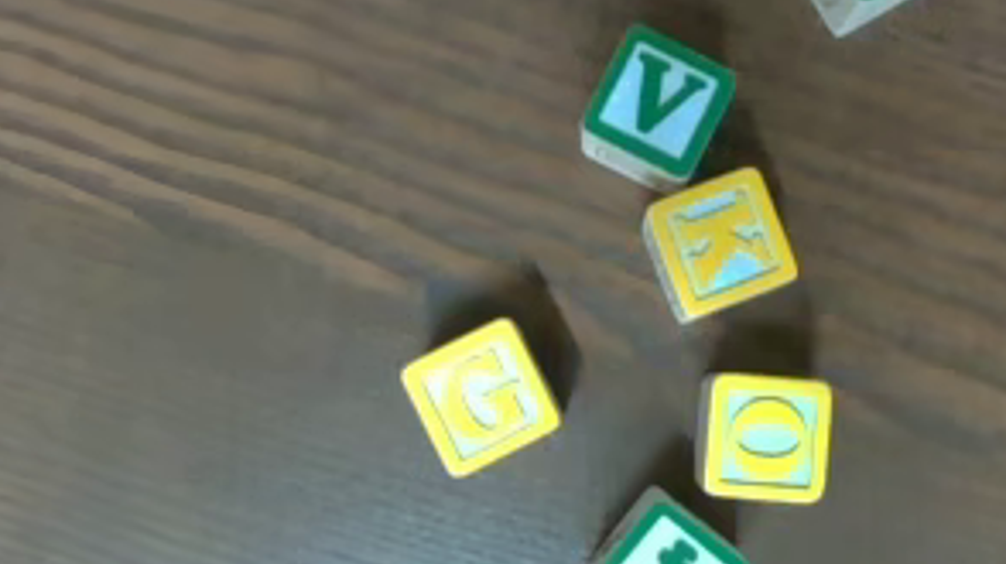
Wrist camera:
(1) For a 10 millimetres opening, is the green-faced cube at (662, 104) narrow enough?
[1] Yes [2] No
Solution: [2] No
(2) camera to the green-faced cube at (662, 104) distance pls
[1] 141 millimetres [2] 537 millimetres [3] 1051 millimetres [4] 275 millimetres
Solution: [4] 275 millimetres
